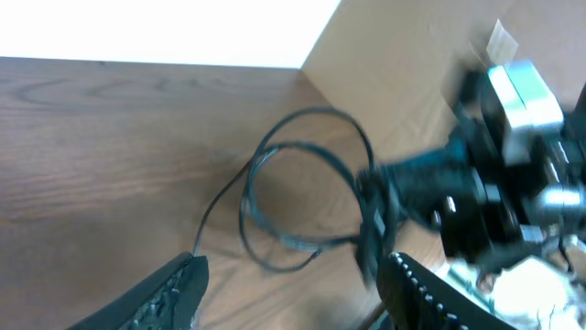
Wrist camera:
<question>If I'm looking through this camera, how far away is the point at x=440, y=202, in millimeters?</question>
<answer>205 millimeters.</answer>
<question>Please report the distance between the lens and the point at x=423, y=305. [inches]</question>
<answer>2.7 inches.</answer>
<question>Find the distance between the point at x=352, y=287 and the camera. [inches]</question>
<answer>22.7 inches.</answer>
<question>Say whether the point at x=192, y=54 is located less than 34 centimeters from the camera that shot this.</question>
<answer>No.</answer>
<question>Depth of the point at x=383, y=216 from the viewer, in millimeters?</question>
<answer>219 millimeters.</answer>
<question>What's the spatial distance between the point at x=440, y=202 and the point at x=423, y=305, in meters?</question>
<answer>0.153 meters.</answer>
